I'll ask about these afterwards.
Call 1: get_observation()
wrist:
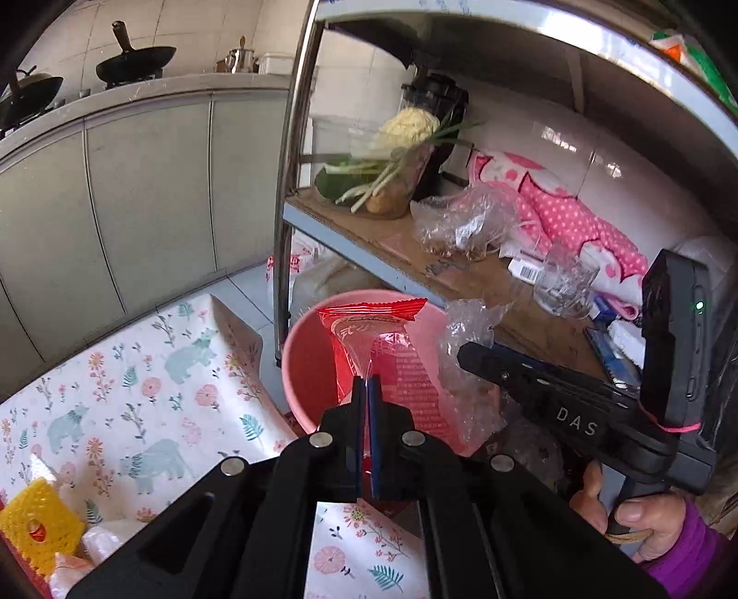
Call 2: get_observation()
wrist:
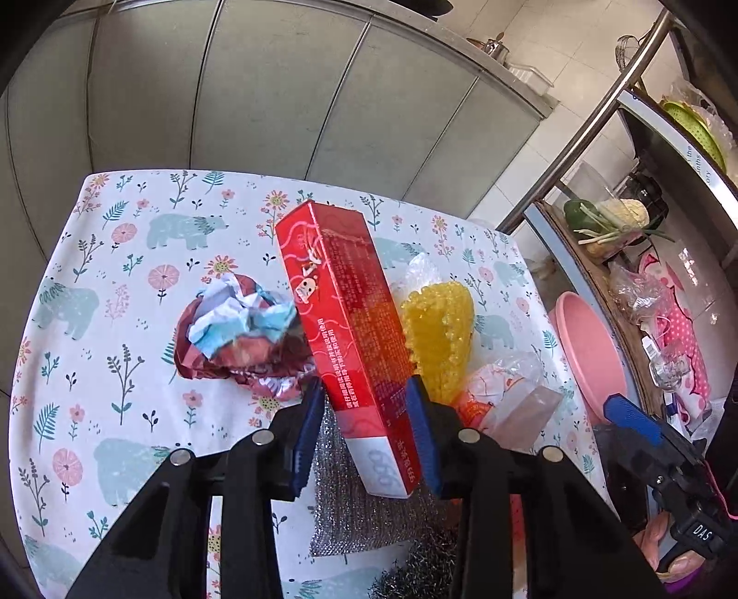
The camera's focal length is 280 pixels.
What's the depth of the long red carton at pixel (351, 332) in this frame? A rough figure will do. 104 millimeters
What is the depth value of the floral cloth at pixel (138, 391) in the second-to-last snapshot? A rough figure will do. 192 millimeters
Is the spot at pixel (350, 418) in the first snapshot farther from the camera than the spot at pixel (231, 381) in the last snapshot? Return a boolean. false
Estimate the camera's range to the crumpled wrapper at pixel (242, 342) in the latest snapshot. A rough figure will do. 107 millimeters
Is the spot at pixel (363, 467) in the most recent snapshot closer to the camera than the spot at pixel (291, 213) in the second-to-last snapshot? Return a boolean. true
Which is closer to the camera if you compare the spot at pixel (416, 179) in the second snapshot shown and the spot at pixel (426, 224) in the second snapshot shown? the spot at pixel (426, 224) in the second snapshot shown
